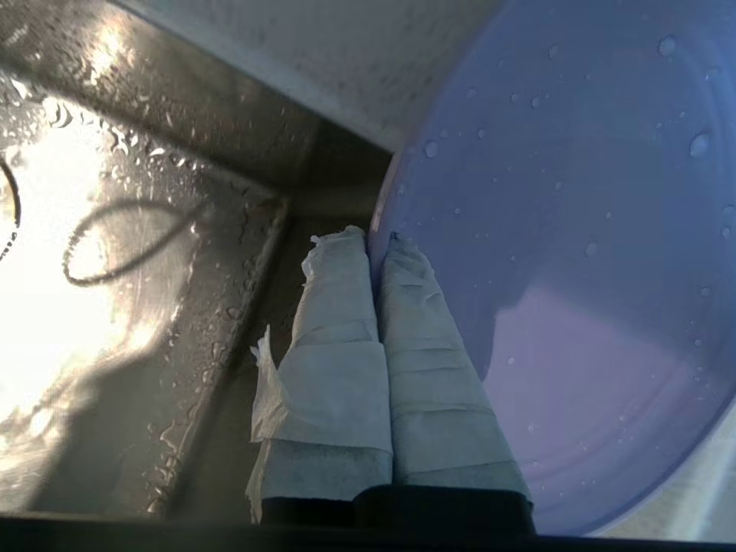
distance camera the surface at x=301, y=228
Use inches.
15.6 in

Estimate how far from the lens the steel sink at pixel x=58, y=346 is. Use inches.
14.1 in

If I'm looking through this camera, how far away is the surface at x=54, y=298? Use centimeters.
35.3 cm

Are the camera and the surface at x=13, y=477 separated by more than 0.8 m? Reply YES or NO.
NO

